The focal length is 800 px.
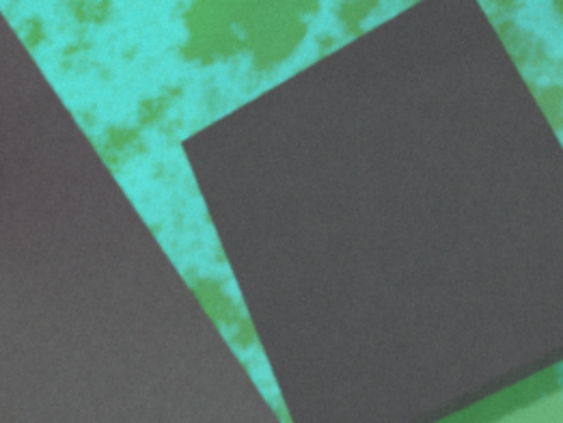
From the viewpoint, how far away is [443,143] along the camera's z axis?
0.30 meters

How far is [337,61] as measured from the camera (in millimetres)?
323

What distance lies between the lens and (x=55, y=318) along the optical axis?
1349 millimetres

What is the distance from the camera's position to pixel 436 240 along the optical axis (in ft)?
0.94

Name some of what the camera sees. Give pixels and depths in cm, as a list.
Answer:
- box (408, 232): 29.1 cm

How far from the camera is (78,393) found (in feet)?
4.24

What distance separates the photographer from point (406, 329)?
0.28 m

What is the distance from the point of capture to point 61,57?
428 millimetres

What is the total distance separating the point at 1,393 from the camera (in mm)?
1349
